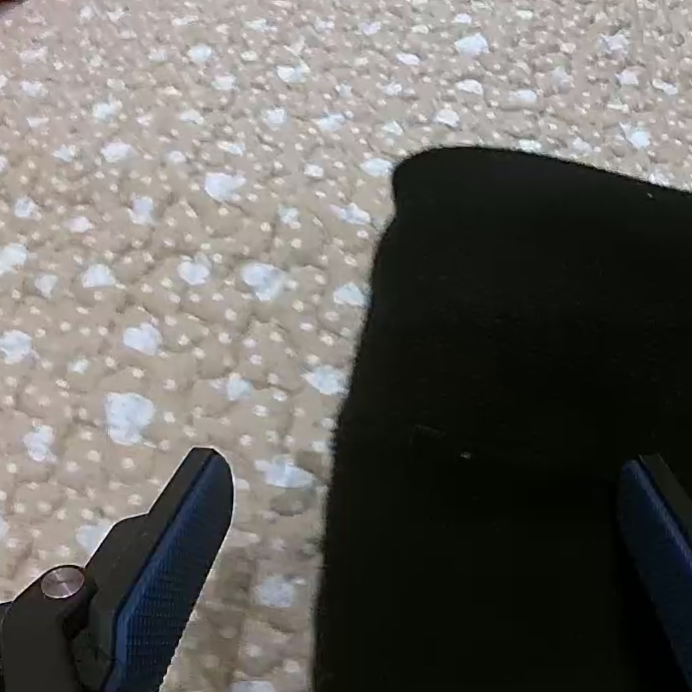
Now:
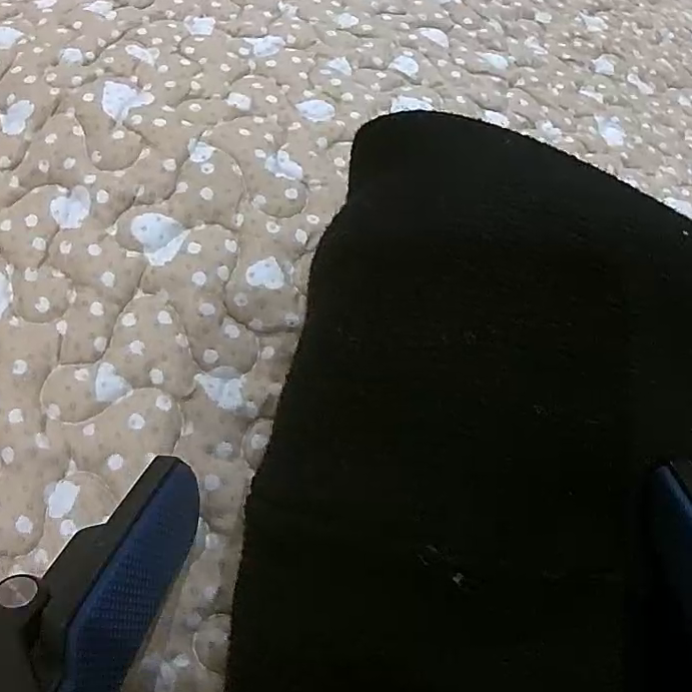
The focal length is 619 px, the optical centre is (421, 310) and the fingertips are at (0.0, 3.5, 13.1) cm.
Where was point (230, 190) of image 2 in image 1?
[315, 238]
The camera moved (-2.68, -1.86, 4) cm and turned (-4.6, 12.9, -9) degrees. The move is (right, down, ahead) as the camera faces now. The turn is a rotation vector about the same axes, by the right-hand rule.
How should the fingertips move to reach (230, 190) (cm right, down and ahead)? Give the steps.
Same point in image 1: (315, 238)
Lens distortion: too large to triangulate
Depth by eye ≈ 15.8 cm
Right of the camera ≈ -5.1 cm
Down from the camera ≈ -3.2 cm
From the fingertips = (right, down, depth) − fingertips = (-5.1, -3.2, 15.8) − (0.0, 3.5, 13.1) = (-5.1, -6.7, 2.7) cm
Between the fingers? no
